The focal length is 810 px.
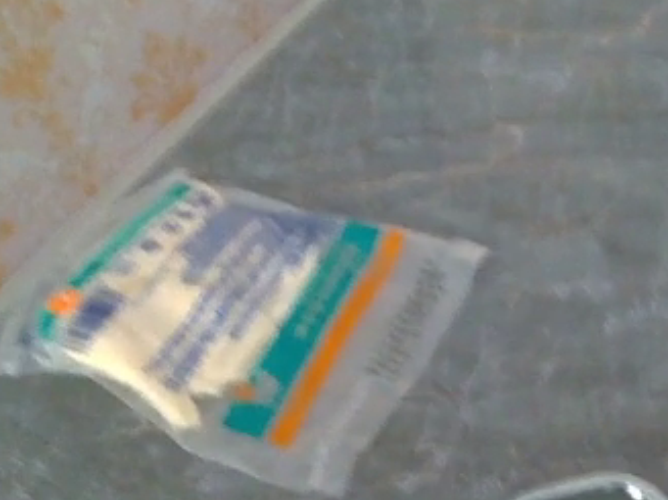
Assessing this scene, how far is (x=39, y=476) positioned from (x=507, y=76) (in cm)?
21.6

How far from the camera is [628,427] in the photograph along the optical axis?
0.189 metres

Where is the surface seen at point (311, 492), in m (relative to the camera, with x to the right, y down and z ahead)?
(-0.005, 0.060, 0.196)

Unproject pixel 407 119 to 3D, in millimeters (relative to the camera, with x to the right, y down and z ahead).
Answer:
(28, -49, 305)

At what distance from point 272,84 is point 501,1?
10.8 cm

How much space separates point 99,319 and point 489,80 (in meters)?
0.171

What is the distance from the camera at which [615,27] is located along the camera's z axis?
1.057 feet

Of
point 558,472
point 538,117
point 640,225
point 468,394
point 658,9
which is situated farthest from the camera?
point 658,9

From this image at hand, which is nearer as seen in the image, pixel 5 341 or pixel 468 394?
pixel 468 394

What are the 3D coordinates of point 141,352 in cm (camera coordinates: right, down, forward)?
(-5.4, 3.0, 23.5)

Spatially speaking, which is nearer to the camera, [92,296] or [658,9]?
[92,296]

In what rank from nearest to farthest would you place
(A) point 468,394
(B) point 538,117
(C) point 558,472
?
(C) point 558,472 < (A) point 468,394 < (B) point 538,117

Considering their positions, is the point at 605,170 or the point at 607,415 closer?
the point at 607,415

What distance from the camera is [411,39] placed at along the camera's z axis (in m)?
0.349

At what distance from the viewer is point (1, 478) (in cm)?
22.2

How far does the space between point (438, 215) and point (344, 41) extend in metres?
0.129

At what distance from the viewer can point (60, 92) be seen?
14.42 inches

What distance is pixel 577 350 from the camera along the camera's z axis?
0.210 meters

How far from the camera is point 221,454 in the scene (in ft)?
0.691

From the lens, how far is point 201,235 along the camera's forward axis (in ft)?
0.885

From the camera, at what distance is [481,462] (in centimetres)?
19.2

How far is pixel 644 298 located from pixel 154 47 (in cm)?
28.0

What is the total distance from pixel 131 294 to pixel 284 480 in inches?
3.24
